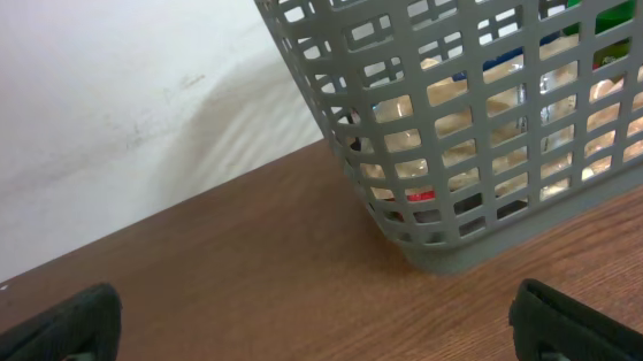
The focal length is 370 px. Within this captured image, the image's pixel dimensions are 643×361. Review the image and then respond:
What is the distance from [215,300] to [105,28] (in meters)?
0.399

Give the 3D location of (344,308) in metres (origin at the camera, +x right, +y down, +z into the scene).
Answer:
(0.020, 0.109, 0.321)

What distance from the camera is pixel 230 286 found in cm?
40.1

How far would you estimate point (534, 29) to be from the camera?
0.203 meters

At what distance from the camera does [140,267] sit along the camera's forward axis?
0.504 meters

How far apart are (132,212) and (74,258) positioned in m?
0.112

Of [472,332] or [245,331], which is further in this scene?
[245,331]

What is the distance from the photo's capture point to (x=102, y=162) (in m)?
0.582

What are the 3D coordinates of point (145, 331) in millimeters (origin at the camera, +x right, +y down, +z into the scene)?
(-181, 156, 391)

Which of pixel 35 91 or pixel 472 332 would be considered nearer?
pixel 472 332

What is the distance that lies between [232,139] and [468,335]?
0.464 metres

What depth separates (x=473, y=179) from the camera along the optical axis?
10.15 inches

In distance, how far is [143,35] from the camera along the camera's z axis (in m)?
0.521

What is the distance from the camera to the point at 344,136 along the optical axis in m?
0.262

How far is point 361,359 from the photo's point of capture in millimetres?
277

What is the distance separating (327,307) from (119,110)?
0.436 meters

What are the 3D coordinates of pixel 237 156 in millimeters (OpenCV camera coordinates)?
(-140, -40, 626)

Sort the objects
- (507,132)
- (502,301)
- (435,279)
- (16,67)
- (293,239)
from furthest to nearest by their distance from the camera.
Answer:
(16,67) → (293,239) → (435,279) → (502,301) → (507,132)

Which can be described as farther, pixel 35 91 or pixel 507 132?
pixel 35 91

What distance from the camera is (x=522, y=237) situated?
30.9cm

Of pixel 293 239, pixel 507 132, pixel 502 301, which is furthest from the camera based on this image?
pixel 293 239

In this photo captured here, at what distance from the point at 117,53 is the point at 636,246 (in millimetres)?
622

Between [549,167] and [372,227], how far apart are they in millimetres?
181
